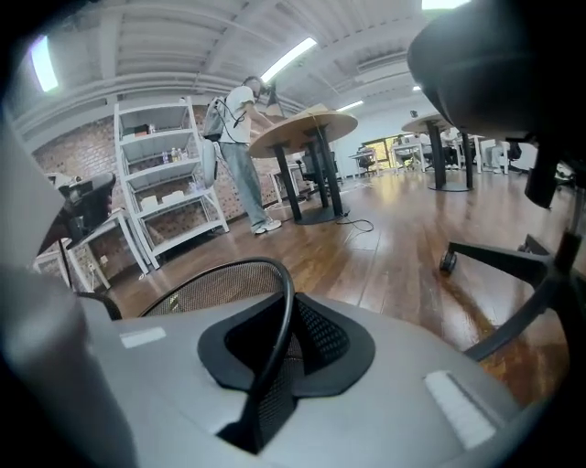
Prompt: Depth check: which is nearer the camera, the spot at pixel x=365, y=152 or the spot at pixel x=315, y=340?
Response: the spot at pixel x=315, y=340

Prompt: Given 3 metres, is the spot at pixel x=168, y=188 nearer the camera than that?
Response: yes

Prompt: From where this photo was taken, how far away is the spot at pixel x=171, y=224?
Response: 1.66 metres

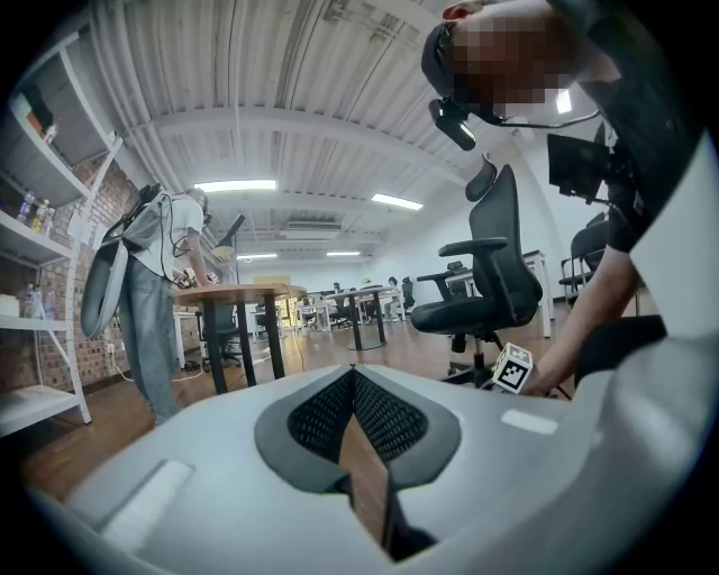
Prompt: Depth check: which is nearer the camera, the spot at pixel x=500, y=286 or the spot at pixel x=219, y=362?
Response: the spot at pixel x=500, y=286

Prompt: Given 5 metres, is the spot at pixel x=324, y=344 nearer the camera than that?
Response: yes

Prompt: From where this photo was taken, how far away is the spot at pixel x=355, y=219?
Response: 4.50 metres

